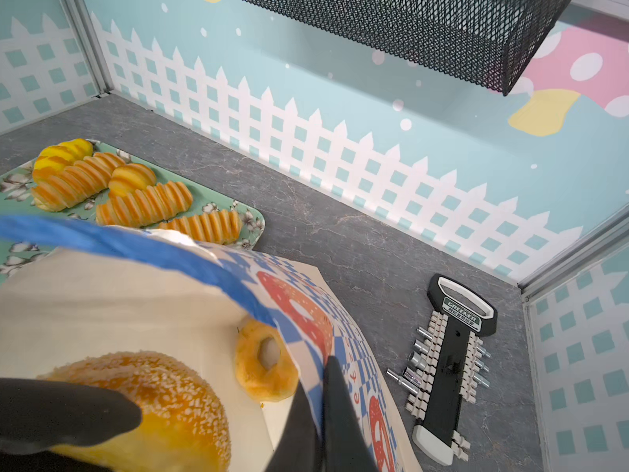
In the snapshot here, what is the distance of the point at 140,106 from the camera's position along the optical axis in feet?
2.298

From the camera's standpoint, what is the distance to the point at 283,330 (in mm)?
79

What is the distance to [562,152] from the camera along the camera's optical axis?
413mm

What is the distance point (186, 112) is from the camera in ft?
2.308

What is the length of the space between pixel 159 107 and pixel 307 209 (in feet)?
1.713

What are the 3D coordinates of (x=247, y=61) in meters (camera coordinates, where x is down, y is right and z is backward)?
(-0.342, -0.140, -0.547)

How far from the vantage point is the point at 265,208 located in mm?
562

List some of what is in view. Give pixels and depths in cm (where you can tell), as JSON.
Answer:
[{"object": "black socket holder", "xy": [453, 368], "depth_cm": 41.4}, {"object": "speckled oval fake bread", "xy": [164, 392], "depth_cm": 14.1}, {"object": "ring bagel", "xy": [265, 358]}]

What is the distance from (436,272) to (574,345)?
24.3 cm

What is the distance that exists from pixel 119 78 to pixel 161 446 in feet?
2.972

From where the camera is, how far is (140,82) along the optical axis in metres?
0.707

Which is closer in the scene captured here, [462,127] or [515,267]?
[462,127]

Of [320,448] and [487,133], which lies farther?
[487,133]

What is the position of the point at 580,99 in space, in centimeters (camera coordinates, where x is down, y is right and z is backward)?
(-18.6, 38.8, -36.5)

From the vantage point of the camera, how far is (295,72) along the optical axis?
51.8 centimetres

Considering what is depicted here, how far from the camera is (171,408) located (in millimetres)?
139

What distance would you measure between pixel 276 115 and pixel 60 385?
0.575 m

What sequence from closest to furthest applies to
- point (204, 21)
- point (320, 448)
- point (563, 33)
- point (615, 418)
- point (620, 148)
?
point (320, 448) → point (563, 33) → point (615, 418) → point (620, 148) → point (204, 21)
